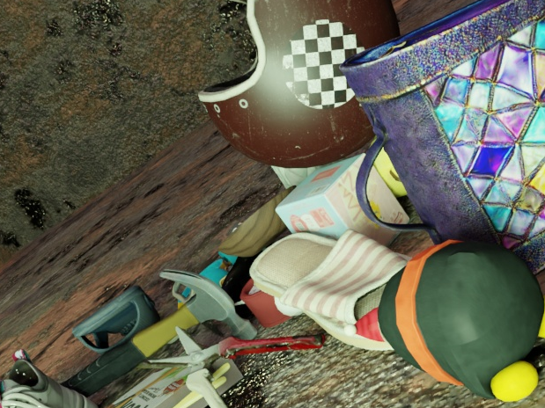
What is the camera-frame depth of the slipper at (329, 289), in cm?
75.8
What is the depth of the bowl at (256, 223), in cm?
94.9
